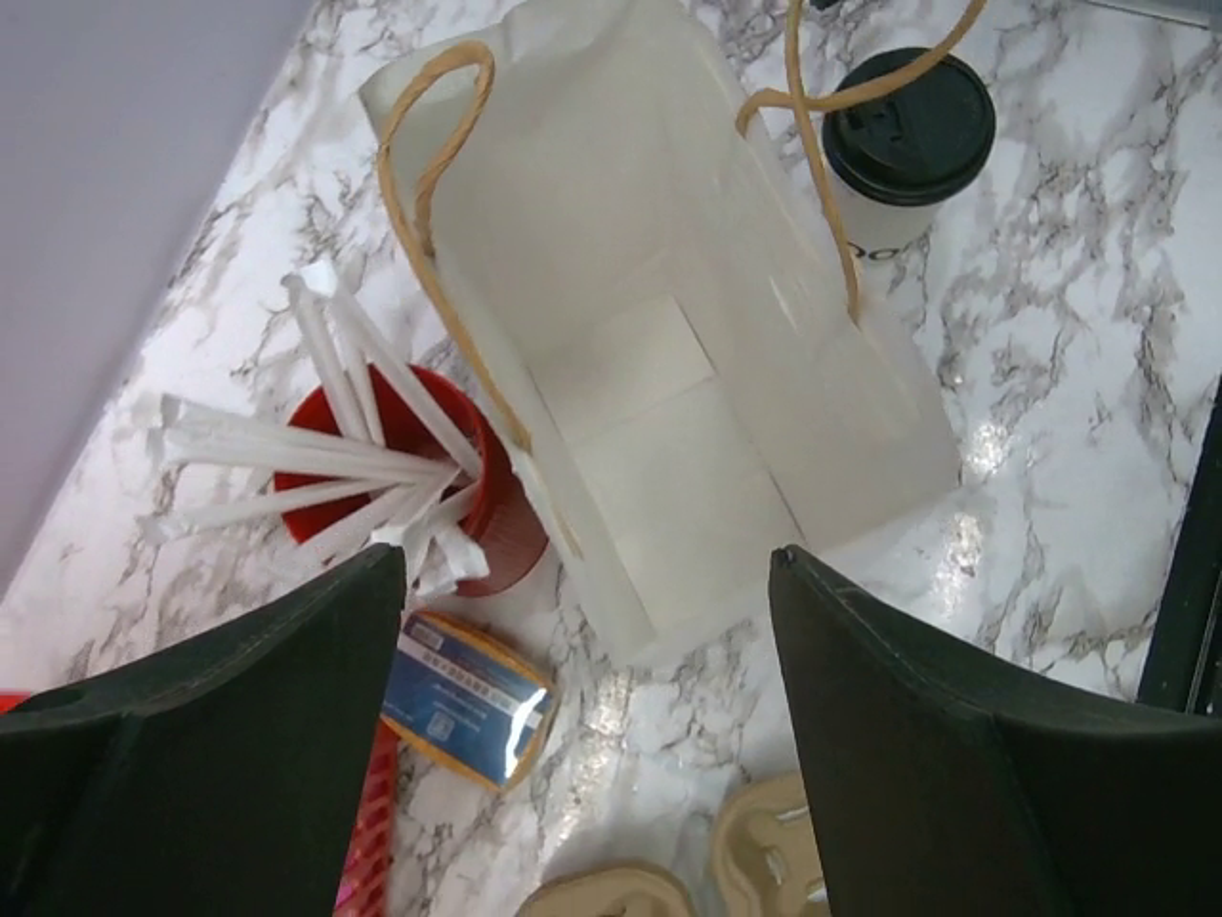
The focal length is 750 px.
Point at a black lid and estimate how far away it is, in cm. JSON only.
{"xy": [909, 148], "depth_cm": 39.1}
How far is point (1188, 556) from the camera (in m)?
0.444
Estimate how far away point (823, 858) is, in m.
0.112
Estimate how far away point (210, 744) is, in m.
0.078
